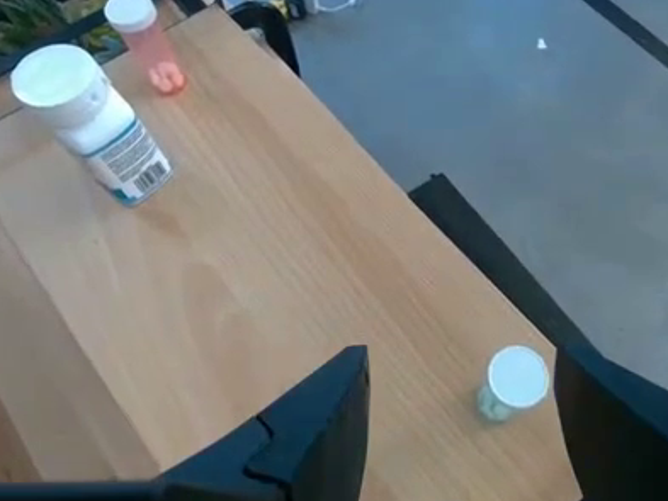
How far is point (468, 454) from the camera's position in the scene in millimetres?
270

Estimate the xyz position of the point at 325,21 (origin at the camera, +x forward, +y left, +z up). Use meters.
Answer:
(1.822, 0.019, 0.738)

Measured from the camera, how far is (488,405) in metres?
0.272

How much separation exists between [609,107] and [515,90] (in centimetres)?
28.5

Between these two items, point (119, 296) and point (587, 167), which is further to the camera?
point (587, 167)

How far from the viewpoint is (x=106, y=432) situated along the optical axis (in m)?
0.448

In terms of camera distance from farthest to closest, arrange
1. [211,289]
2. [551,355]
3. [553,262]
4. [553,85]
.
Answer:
[553,85] > [553,262] > [211,289] > [551,355]

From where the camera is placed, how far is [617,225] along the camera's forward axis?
139.1 cm

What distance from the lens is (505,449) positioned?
268mm

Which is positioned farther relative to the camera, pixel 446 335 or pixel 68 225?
pixel 68 225

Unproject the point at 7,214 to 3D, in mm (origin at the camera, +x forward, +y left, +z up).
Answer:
(363, 193, 21)

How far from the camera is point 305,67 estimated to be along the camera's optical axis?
5.714 ft

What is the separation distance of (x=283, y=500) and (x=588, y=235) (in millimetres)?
1500

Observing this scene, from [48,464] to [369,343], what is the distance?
0.293 m

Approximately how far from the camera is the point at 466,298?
30.7 centimetres

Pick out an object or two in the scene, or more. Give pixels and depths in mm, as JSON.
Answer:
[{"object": "pink vial", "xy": [138, 26], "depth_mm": 338}, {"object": "white bottle", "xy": [87, 109], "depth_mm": 293}, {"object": "small green bottle", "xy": [510, 382], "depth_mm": 221}]

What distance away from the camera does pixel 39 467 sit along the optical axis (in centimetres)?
44.2

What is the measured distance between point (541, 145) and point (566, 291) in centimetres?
45.5
